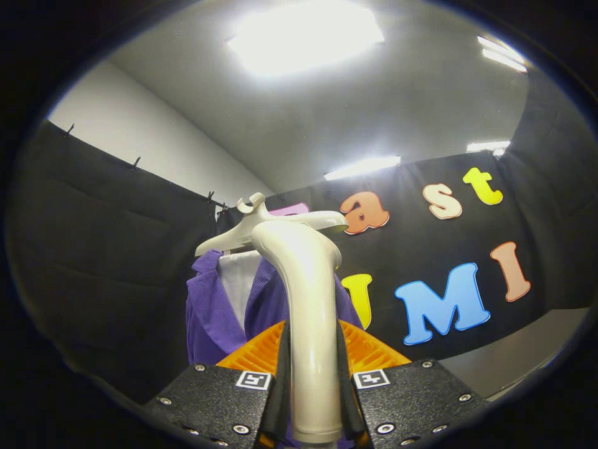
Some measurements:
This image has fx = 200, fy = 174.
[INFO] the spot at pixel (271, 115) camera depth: 205 cm
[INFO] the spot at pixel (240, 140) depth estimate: 242 cm
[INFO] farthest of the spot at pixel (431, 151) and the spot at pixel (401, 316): the spot at pixel (431, 151)
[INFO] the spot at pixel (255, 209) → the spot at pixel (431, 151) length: 309 cm
